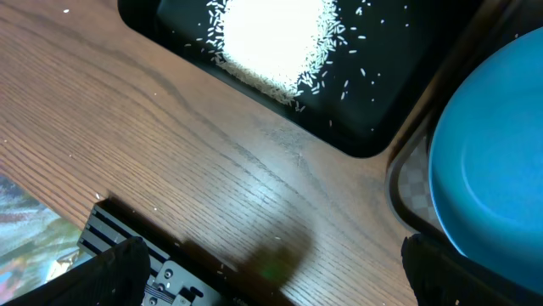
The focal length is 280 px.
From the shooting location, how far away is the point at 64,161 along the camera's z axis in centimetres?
32.7

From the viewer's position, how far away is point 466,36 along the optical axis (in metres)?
0.227

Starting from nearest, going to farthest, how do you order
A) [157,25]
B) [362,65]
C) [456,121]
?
1. [456,121]
2. [362,65]
3. [157,25]

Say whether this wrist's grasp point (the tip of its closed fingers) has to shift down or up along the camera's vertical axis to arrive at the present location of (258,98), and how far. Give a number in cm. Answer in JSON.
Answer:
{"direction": "up", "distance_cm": 8.7}

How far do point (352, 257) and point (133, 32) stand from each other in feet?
1.064

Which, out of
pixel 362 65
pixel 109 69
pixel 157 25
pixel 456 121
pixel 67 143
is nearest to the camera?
pixel 456 121

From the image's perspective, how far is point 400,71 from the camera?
242 millimetres

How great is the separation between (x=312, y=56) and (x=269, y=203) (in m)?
0.149

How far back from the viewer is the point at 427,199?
0.822 ft

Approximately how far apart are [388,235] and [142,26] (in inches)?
12.22

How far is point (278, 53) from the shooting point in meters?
0.260

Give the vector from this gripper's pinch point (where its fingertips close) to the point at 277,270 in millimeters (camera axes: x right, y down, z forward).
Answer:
(4, 90, 196)

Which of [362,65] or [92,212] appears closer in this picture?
[362,65]

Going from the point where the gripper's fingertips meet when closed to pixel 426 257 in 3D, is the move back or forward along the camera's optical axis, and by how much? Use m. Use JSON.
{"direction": "back", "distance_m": 0.018}

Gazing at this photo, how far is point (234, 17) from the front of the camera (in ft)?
0.866

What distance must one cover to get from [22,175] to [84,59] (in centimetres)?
17.2

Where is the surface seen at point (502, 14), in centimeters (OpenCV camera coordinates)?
(18.5, -11.2, 22.0)

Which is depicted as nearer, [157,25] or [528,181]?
[528,181]

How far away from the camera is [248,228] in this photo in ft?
0.957

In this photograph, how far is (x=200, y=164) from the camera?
0.294m

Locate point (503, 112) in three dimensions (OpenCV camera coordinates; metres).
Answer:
(0.194, -0.034, 0.230)

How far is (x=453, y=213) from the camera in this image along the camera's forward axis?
23.5 cm

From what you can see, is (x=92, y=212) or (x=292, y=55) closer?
(x=292, y=55)

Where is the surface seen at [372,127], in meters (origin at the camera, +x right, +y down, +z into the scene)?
(0.091, -0.024, 0.253)

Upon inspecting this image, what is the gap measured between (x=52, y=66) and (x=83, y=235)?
0.198 meters

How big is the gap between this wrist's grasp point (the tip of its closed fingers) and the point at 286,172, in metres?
0.182

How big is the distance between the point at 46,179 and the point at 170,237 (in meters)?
0.176
